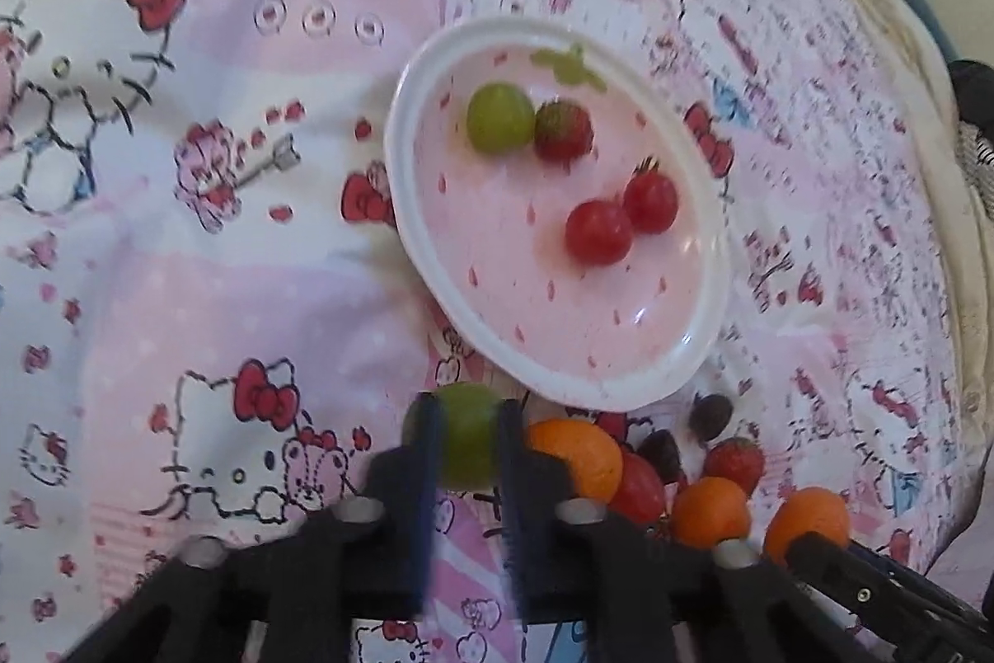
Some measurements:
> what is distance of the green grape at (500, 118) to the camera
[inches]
8.4
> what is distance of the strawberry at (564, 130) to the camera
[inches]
8.9
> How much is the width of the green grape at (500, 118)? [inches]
1.2
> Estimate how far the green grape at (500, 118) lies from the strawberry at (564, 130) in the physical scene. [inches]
1.3
